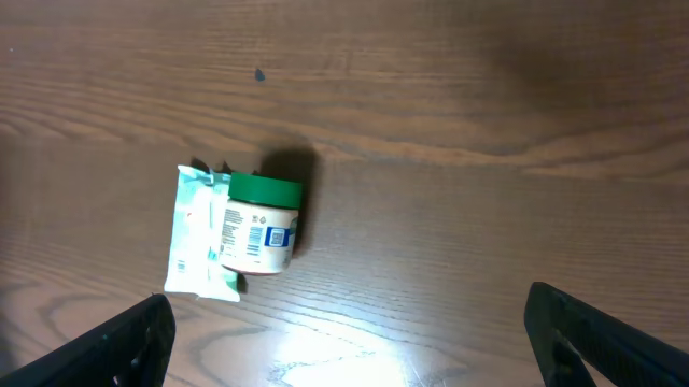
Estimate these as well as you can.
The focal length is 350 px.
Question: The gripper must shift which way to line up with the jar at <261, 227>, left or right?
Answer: left

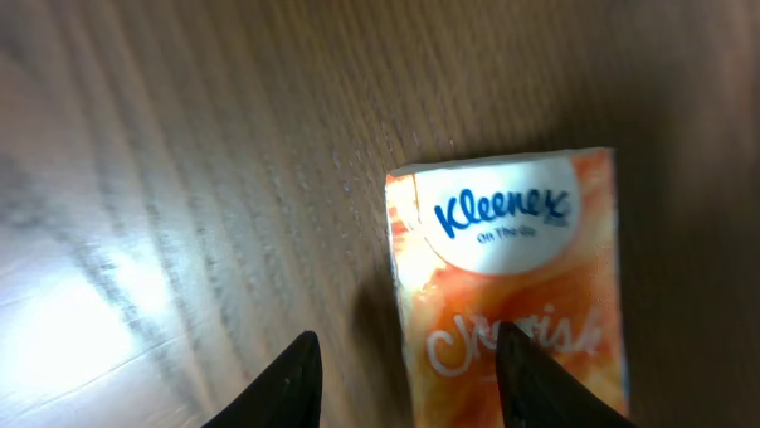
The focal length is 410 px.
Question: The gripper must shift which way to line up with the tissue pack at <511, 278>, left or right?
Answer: right

